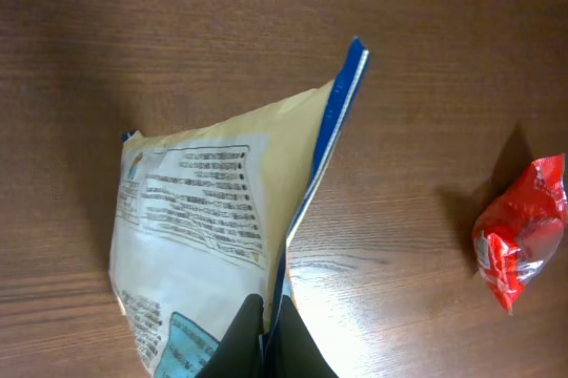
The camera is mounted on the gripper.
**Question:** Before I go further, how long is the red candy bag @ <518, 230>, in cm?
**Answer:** 14.8

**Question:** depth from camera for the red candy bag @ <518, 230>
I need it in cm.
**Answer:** 34.2

